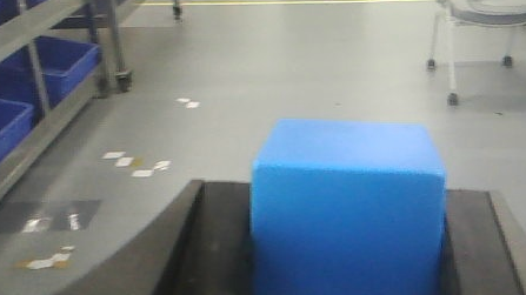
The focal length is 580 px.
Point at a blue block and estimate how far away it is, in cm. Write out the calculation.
Position in the image: (348, 193)
Opposite edges: (252, 228), (441, 236)
Size in pixels = sqrt((441 - 252)^2 + (236 - 228)^2) = 189 px
Real size ≈ 3.2 cm
Depth = focal length * real size / size in pixels = 580 * 3.2 / 189 = 9.8 cm
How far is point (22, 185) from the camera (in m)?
2.094
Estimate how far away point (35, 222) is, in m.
1.883
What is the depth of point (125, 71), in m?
2.839
